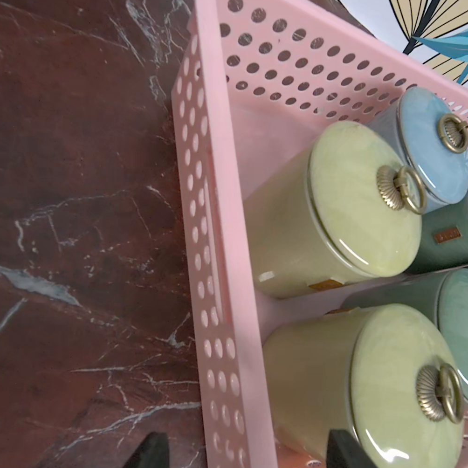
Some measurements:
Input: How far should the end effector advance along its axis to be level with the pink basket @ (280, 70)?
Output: Looks like 18.8 centimeters.
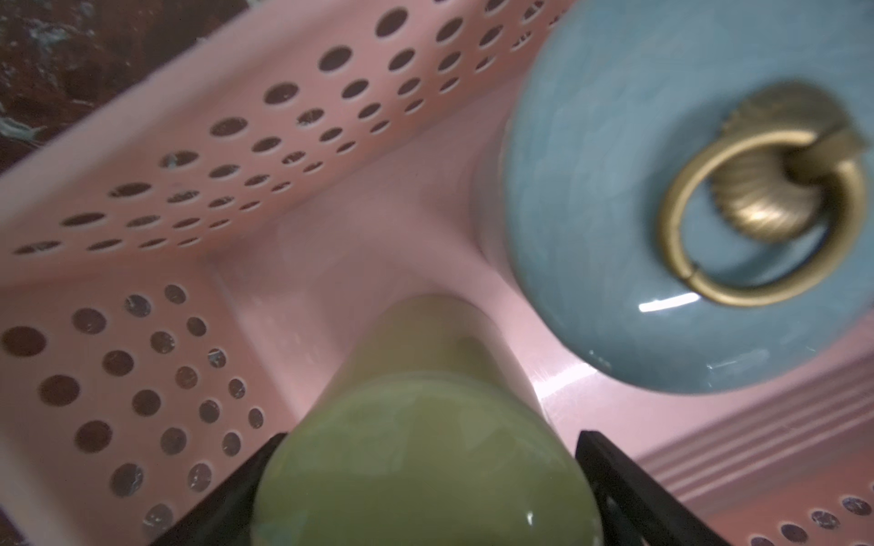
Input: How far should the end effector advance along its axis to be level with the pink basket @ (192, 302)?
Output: Looks like 4.9 centimeters.
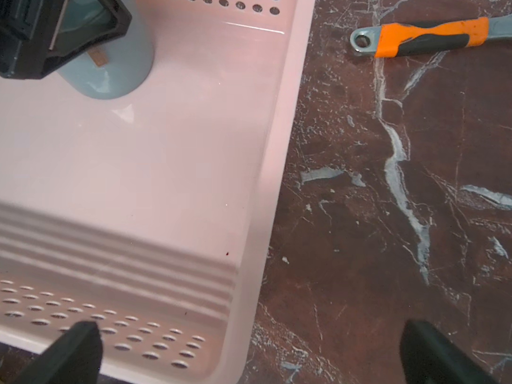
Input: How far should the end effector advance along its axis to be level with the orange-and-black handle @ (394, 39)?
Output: Looks like 21.9 centimeters.
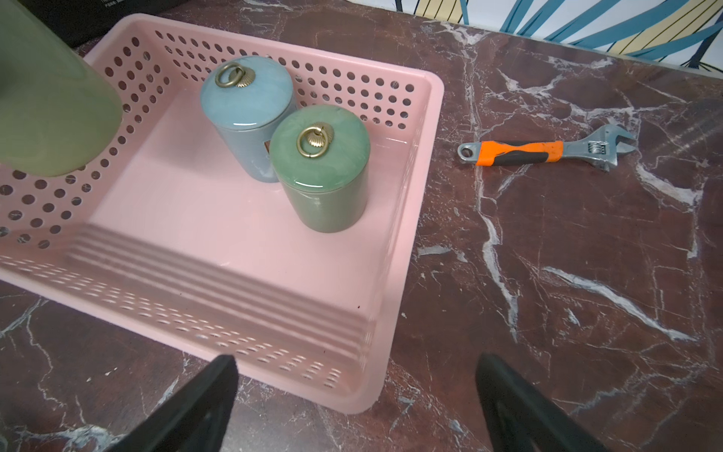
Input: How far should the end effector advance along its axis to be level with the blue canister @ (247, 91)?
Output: Looks like 16.9 centimeters.
